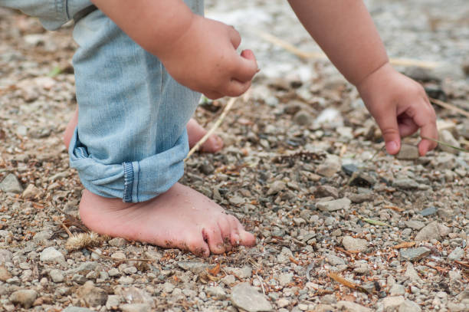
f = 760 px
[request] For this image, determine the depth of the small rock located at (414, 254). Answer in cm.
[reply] 55.6 centimetres
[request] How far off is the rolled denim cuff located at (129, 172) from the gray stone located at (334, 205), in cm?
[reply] 17.6 centimetres
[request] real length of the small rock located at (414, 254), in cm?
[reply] 2.3 centimetres
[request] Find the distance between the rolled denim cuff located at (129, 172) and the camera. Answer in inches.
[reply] 21.9 inches
